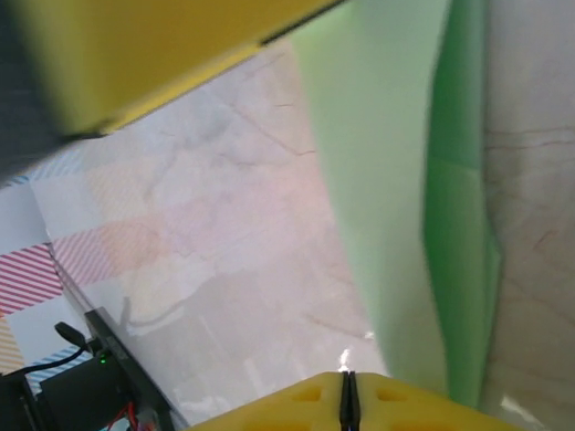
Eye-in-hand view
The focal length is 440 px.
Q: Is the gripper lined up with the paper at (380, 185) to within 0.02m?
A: Nope
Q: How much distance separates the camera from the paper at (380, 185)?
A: Roughly 0.089m from the viewpoint.
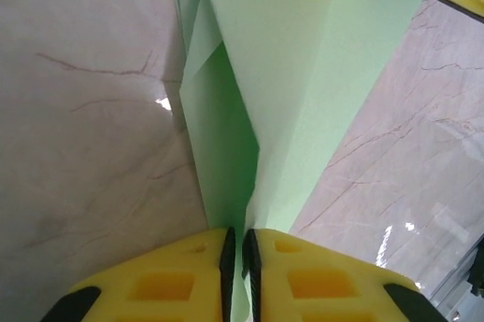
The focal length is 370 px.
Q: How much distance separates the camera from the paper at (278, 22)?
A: Roughly 0.077m from the viewpoint.
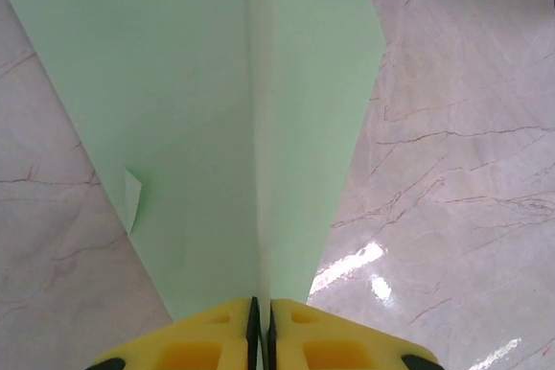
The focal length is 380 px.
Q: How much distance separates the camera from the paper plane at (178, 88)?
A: Roughly 0.105m from the viewpoint.
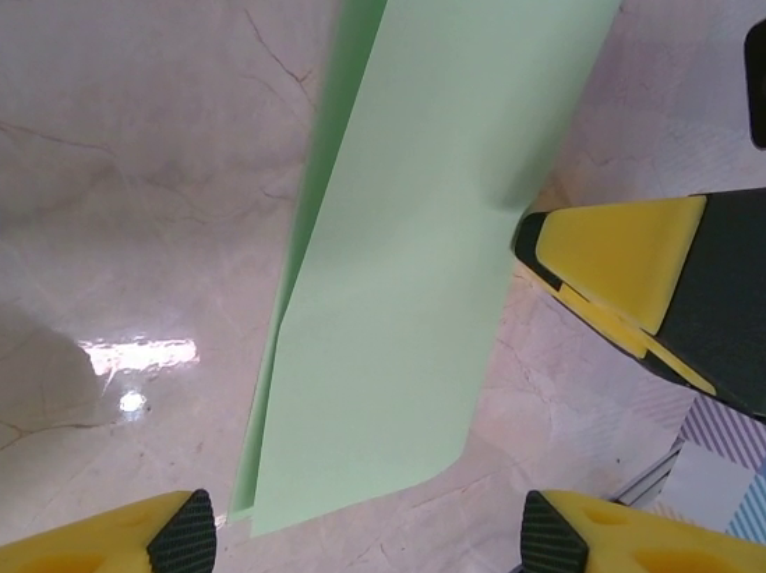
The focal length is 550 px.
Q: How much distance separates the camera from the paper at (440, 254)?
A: Roughly 0.157m from the viewpoint.
